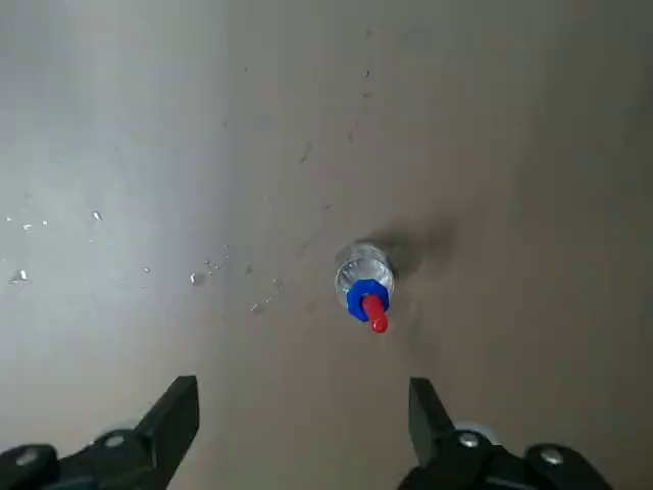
Question: What distance separates the spot at pixel (486, 288) from the camera?
Answer: Approx. 43.9 centimetres.

Question: what is distance of the dropper bottle at pixel (364, 287) to the camera
Answer: Approx. 32.7 centimetres.

Question: Estimate the real-world distance between the dropper bottle at pixel (364, 287) and the spot at pixel (572, 138).
Answer: Approx. 27.1 centimetres.

Question: I'm wondering how far the spot at pixel (102, 182) is from the spot at pixel (195, 301).
Answer: Approx. 15.8 centimetres.

